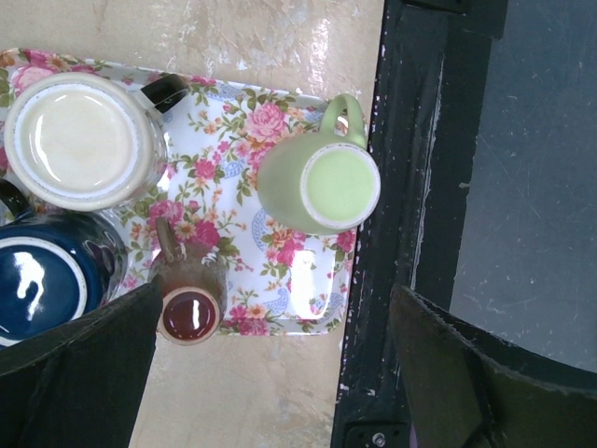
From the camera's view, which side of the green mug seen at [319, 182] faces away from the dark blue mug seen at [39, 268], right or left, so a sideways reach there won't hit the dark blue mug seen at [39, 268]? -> right
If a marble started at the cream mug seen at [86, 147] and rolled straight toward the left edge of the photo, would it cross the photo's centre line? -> no
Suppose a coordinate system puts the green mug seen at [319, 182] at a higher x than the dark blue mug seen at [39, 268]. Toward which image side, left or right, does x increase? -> right
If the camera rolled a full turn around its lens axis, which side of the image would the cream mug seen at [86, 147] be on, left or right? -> left
